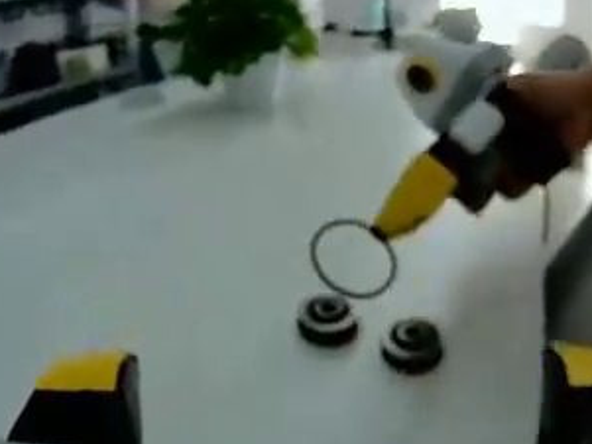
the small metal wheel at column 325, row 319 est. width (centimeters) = 4.1
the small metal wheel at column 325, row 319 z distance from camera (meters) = 0.276
